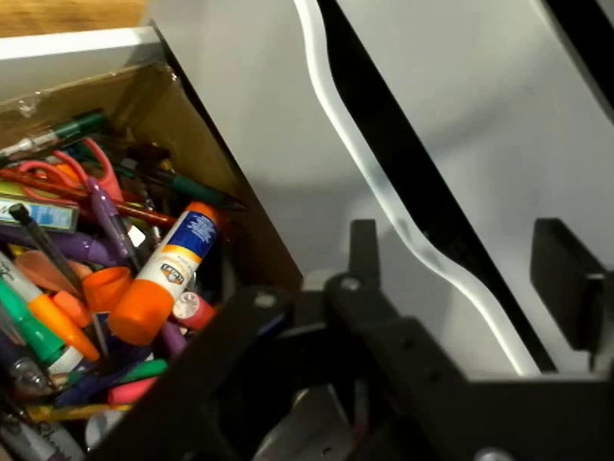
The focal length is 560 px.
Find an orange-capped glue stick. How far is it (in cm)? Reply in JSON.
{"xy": [140, 314], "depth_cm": 30.1}
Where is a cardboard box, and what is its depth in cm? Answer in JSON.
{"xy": [147, 105], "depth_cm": 38.6}
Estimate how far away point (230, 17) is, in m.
0.300
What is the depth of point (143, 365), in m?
0.327
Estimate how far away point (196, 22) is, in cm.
31.8
